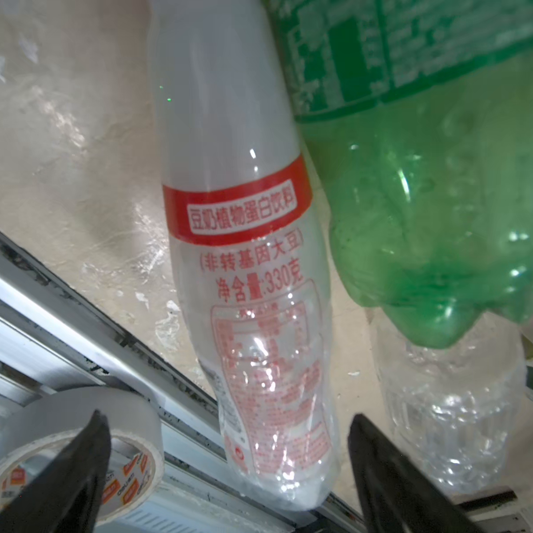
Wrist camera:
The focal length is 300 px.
Q: Which is safer from a crop that removes the top part of the photo, the green bottle @ 433,89 or the white-labelled bottle @ 247,247?
A: The white-labelled bottle
Q: With pixel x growing to the right, is the x of the white-labelled bottle @ 247,247 minus the x of the green bottle @ 433,89 negative or positive?
A: Negative
Q: Does a band rising from the image's bottom edge touch the green bottle @ 433,89 before it touches the white-labelled bottle @ 247,247?
A: No
Q: A tight bounding box around the green bottle @ 433,89 must grow to also include the white-labelled bottle @ 247,247. Which side edge has to be pushed outward, the left or right one?
A: Left
